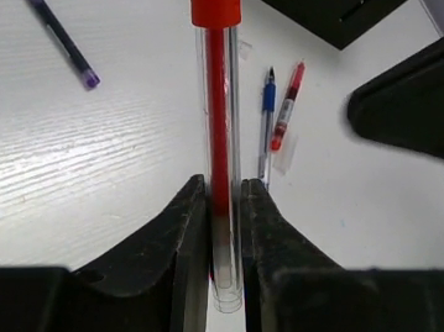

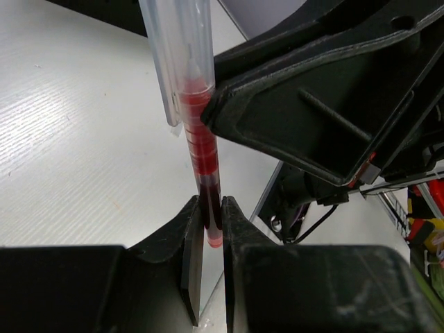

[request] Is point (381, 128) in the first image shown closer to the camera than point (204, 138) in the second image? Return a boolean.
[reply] false
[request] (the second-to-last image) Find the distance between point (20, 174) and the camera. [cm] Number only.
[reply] 32.1
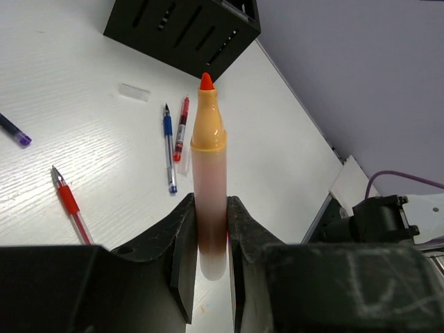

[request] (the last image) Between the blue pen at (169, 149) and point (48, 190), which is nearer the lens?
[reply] point (48, 190)
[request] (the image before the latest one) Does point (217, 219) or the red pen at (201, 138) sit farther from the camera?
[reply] point (217, 219)
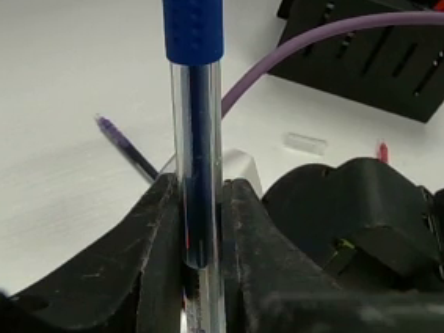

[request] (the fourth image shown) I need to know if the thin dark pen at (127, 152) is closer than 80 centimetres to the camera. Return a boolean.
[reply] true
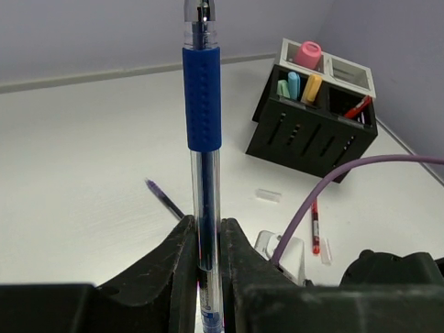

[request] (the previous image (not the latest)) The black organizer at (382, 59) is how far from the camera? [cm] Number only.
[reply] 60.2
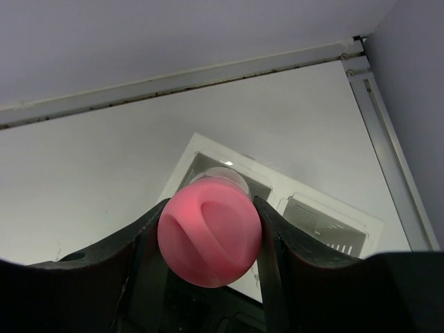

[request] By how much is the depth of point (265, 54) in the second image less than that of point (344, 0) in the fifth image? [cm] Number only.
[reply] 79.7
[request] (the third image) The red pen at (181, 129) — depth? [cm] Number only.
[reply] 38.9
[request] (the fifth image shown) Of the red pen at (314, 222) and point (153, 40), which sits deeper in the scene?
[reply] point (153, 40)
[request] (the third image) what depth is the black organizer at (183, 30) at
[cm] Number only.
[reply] 37.9
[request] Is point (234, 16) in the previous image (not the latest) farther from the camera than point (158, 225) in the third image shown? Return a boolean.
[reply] true
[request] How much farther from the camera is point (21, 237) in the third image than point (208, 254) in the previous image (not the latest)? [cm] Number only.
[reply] 10.9
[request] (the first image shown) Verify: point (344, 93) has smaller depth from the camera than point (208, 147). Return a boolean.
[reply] false
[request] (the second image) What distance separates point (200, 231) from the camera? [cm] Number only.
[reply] 9.8
